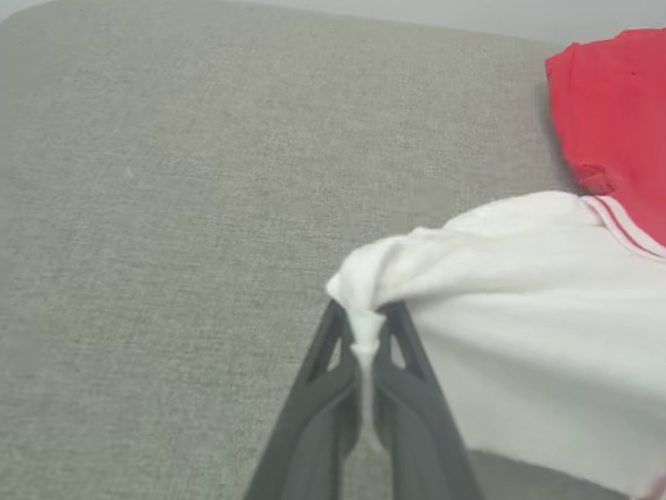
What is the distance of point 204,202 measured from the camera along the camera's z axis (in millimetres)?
246

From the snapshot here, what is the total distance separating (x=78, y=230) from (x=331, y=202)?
0.383 ft

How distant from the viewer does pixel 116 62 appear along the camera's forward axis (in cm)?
34.5

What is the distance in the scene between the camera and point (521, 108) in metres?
0.31

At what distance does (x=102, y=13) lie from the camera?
1.374 feet

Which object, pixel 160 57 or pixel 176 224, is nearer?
pixel 176 224

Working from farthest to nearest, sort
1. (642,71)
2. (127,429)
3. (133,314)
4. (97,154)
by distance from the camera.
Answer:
(642,71), (97,154), (133,314), (127,429)

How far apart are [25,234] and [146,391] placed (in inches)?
4.14

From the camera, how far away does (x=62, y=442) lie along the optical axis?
0.577 feet

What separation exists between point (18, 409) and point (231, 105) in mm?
197

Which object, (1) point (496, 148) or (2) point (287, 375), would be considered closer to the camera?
(2) point (287, 375)

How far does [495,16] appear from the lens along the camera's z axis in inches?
22.65

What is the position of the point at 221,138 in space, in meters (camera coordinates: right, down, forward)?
(-0.062, -0.062, 0.281)

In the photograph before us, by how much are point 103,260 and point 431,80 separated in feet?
0.78

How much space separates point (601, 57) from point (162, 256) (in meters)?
0.31

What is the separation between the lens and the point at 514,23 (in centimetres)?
57.5

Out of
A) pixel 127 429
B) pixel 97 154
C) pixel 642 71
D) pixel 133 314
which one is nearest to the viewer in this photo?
pixel 127 429

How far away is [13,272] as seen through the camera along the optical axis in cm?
22.1

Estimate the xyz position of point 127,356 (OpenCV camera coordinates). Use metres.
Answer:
(-0.079, 0.041, 0.194)

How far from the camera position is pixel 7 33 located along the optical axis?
39.1cm

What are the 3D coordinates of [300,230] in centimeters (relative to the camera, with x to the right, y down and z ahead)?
(-1.5, -0.9, 23.3)

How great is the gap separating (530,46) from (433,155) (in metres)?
0.20

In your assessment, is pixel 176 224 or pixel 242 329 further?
pixel 176 224
